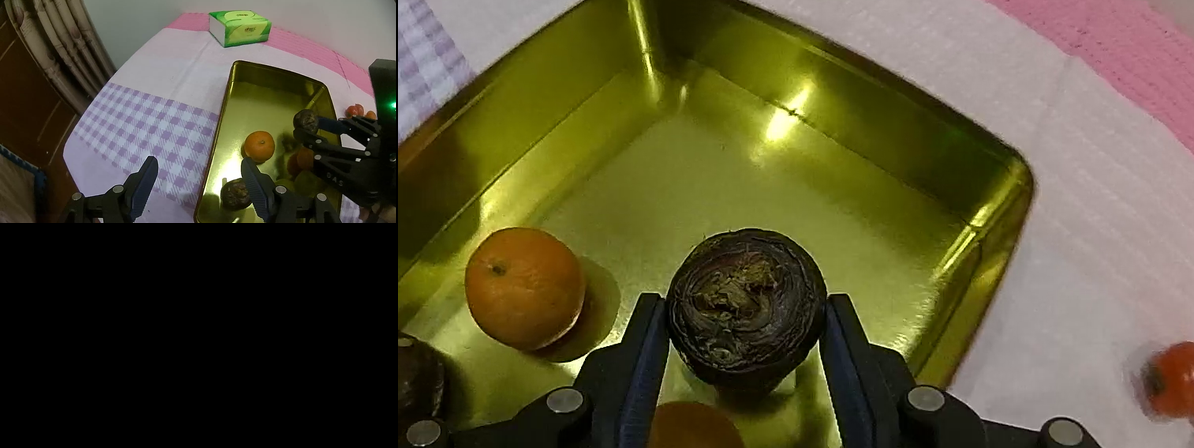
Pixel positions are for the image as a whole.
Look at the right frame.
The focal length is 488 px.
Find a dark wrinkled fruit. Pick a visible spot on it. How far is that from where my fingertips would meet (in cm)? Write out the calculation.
Where the fingertips would meet: pixel (747, 318), depth ≈ 12.9 cm
Dark wrinkled fruit: pixel (745, 312), depth ≈ 10.8 cm
Forward = object depth - fingertip depth = 10.8 - 12.9 = -2.1 cm
Right of the fingertips ≈ -0.1 cm
Down from the fingertips ≈ -0.7 cm
Straight-line distance = √(forward² + right² + down²) = √((-2.1)² + (-0.1)² + (-0.7)²) = 2.2 cm
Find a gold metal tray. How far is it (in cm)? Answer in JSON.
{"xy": [998, 271], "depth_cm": 11.7}
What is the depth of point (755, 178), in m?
0.18
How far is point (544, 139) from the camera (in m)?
0.20
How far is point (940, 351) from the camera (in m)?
0.13
